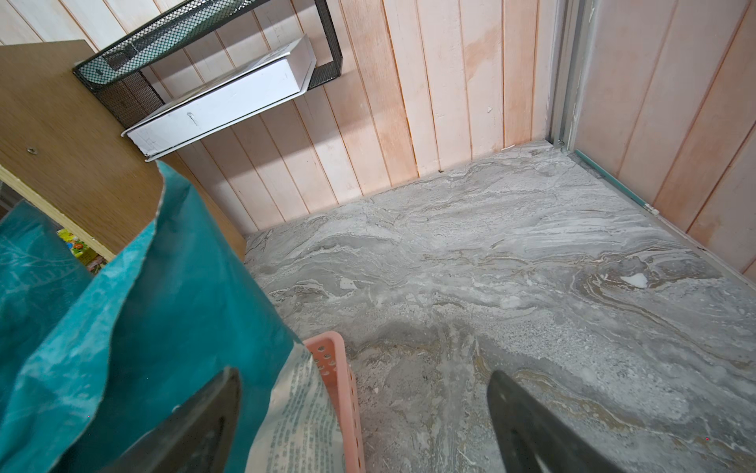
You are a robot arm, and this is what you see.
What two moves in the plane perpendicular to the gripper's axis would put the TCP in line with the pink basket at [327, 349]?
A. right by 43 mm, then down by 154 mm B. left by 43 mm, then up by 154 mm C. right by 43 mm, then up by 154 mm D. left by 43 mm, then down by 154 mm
D
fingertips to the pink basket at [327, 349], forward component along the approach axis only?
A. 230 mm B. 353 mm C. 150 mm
C
